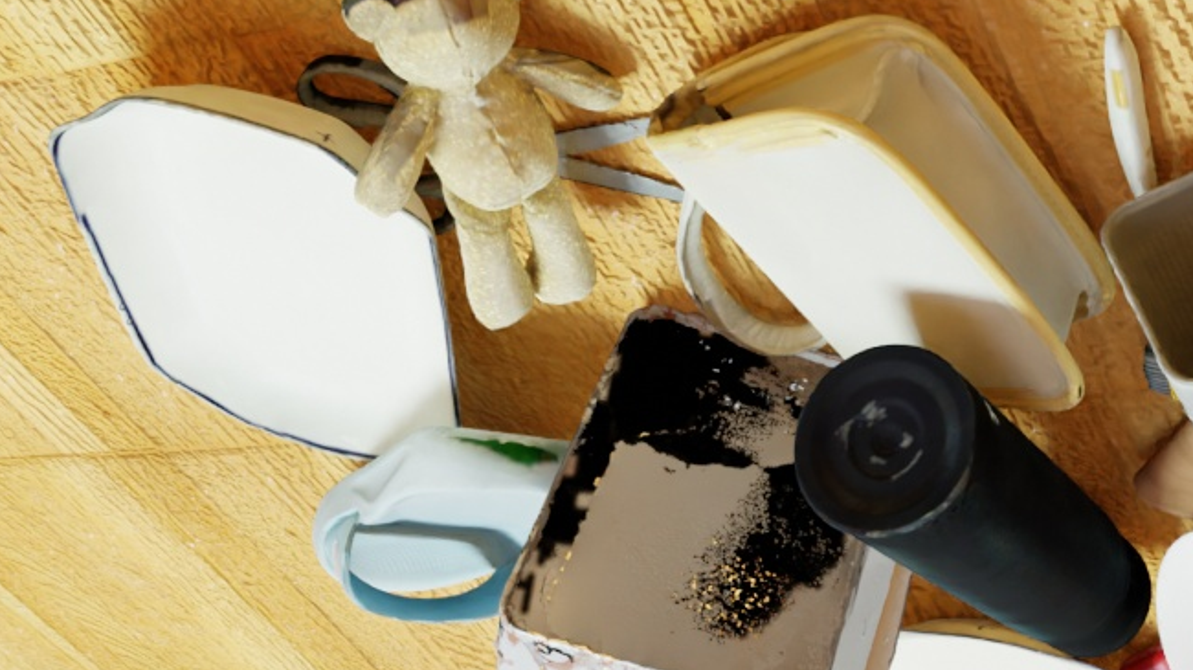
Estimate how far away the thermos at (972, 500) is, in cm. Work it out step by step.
Edges: (808, 397), (1150, 595)
Actual size across the line of sight ≈ 15.7 cm
Size in pixels = √((1150 − 808)² + (595 − 397)²) = 395 px
Focal length ≈ 1680 px
Distance = focal length × actual size / size in pixels = 1680 × 15.7 / 395 = 66.8 cm
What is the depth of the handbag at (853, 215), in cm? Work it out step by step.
Edges: (678, 259), (1107, 259)
Actual size across the line of sight ≈ 16.2 cm
Size in pixels = 1107 − 678 = 429 px
Distance = focal length × actual size / size in pixels = 1680 × 16.2 / 429 = 63.4 cm
